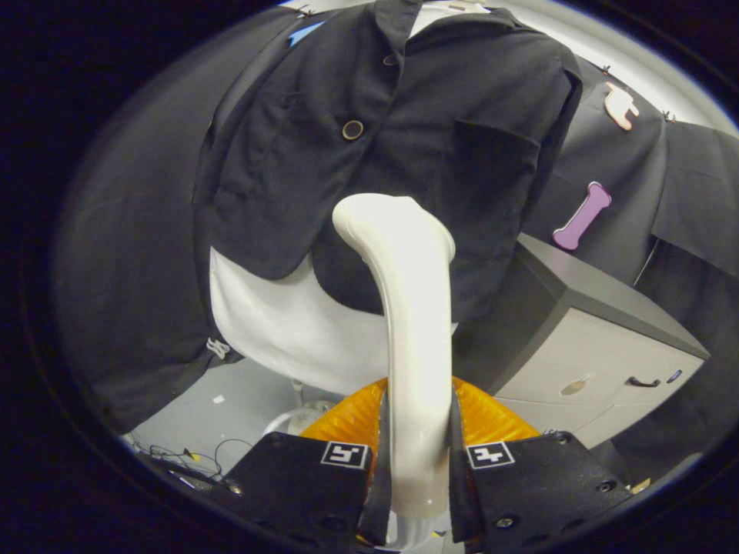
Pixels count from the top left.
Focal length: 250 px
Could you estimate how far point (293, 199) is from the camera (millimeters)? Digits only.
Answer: 228
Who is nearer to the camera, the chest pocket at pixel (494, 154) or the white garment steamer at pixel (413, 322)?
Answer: white garment steamer
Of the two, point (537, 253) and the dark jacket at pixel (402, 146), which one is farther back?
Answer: point (537, 253)
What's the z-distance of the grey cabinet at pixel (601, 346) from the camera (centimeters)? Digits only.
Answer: 16
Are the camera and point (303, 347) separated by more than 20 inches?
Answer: No.
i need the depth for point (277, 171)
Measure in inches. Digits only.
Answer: 9
